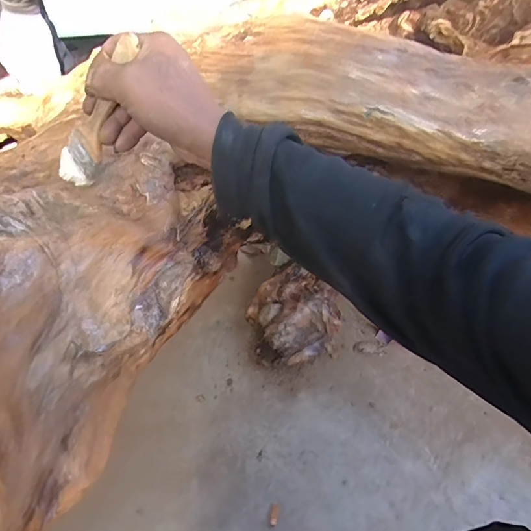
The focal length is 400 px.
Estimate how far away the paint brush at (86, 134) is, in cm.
37.3
